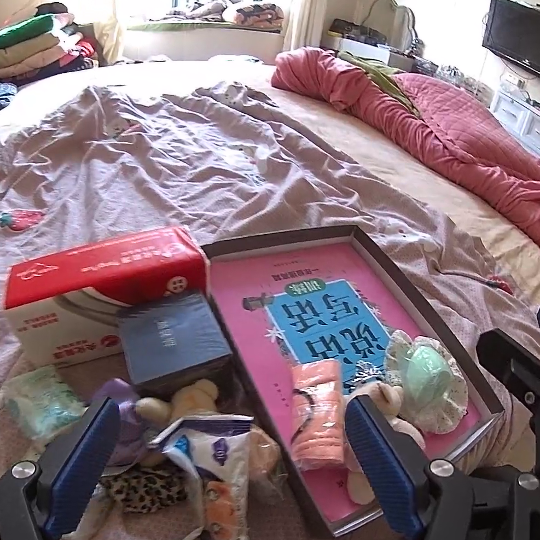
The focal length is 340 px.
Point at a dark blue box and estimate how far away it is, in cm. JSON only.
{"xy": [173, 346], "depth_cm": 24.5}
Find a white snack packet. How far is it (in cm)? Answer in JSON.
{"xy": [214, 480], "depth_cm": 19.2}
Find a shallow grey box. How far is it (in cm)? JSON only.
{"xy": [419, 305], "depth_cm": 34.9}
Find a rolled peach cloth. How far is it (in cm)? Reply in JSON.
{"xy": [318, 422], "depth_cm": 24.0}
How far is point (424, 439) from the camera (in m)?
0.259
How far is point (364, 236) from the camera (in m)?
0.414
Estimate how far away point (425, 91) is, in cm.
86.8
